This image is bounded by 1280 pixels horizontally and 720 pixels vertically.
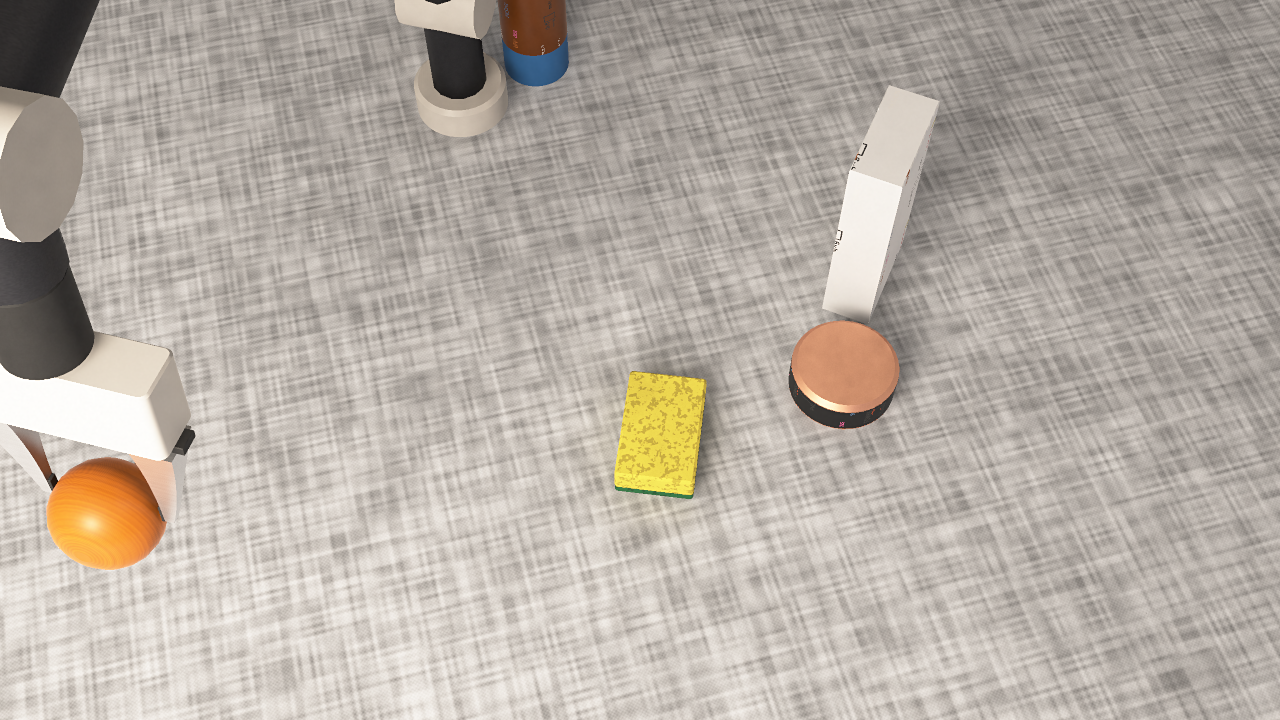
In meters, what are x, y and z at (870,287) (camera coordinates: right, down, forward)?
(0.184, -0.058, 1.150)

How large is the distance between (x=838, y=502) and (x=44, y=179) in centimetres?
66.9

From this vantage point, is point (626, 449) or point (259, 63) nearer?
point (626, 449)

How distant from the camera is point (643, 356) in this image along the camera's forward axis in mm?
1177

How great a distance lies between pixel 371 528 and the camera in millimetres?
1095

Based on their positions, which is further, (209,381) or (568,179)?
(568,179)

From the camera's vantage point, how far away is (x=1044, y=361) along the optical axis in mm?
1175

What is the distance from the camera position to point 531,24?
1264mm

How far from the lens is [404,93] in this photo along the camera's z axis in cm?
132.6

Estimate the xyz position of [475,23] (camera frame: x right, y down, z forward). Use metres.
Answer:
(-0.135, -0.276, 1.183)

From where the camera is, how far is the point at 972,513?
43.43 inches

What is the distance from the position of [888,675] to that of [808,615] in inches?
2.80

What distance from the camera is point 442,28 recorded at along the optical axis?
1.194 m

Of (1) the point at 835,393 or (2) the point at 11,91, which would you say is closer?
(2) the point at 11,91

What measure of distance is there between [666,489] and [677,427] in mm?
49

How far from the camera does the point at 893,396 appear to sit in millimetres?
1157

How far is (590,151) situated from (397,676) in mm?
504
